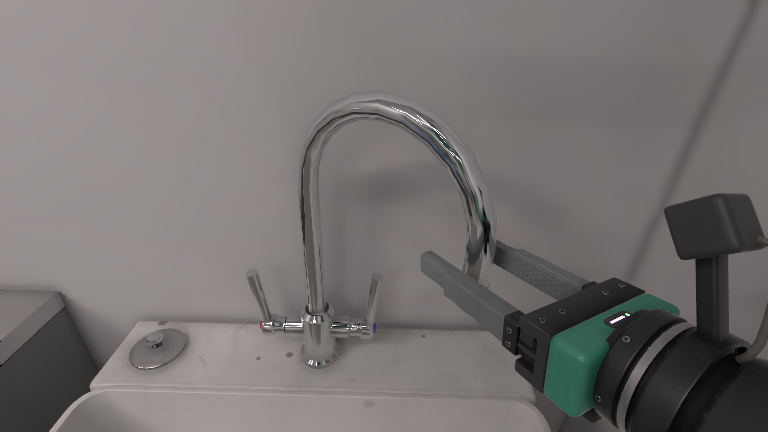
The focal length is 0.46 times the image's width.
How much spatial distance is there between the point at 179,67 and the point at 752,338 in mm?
608

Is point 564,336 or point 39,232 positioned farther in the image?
point 39,232

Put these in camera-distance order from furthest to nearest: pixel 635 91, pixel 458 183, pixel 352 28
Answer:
pixel 635 91
pixel 352 28
pixel 458 183

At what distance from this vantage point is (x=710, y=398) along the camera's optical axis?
5.70 inches

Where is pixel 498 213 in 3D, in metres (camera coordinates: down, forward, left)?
(-0.003, 0.460, -0.143)

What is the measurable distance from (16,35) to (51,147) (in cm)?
11.7

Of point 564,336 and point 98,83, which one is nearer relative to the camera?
point 564,336

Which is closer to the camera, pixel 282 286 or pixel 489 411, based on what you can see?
pixel 489 411

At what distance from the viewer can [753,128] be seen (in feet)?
1.123

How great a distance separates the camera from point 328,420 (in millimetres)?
472

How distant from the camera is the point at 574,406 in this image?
7.09 inches

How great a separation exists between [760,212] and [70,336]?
2.809 feet

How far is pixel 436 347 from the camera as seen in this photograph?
0.521m

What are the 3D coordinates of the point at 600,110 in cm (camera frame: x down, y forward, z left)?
(-11.3, 39.6, -23.2)

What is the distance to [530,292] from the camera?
1.714 feet

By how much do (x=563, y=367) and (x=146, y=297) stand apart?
560mm

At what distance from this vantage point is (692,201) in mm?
152

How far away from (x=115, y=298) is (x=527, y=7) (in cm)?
64.2

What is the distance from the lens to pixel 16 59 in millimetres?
376

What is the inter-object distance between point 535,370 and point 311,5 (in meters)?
0.354

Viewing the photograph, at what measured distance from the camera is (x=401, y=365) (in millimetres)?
493

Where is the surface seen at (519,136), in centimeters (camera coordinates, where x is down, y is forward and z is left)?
(-8.9, 41.1, -15.1)

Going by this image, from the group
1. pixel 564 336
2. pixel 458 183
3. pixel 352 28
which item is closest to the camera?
pixel 564 336
